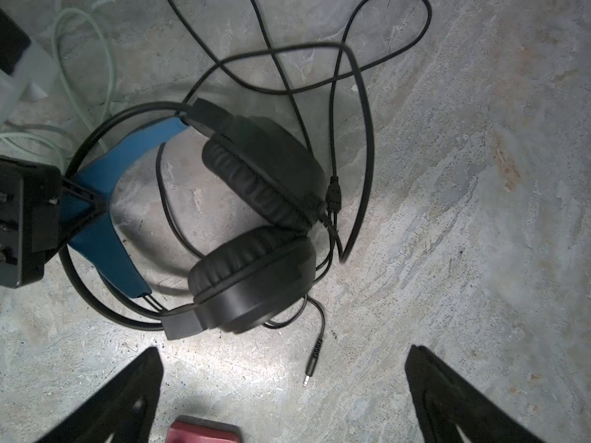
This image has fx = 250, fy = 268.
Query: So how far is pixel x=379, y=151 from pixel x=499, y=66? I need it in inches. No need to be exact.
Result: 6 in
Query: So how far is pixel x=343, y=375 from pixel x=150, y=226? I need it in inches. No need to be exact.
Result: 9 in
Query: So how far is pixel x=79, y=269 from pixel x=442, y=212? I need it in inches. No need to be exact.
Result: 15 in
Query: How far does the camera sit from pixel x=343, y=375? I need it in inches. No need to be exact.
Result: 10 in
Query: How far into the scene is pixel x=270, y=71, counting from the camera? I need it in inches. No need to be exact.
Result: 10 in
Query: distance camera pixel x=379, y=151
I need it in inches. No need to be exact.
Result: 10 in
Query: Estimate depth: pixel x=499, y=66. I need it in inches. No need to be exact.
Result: 11 in
